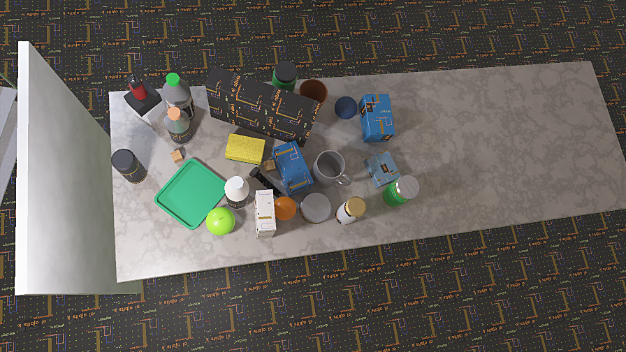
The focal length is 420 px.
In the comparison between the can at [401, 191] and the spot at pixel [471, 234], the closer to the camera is the can at [401, 191].
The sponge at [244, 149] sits 113.6 cm from the camera.
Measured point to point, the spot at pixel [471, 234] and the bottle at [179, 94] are 152.7 cm apart.
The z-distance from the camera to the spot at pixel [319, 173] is 107.8 cm.
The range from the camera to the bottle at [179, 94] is 102.7 cm.
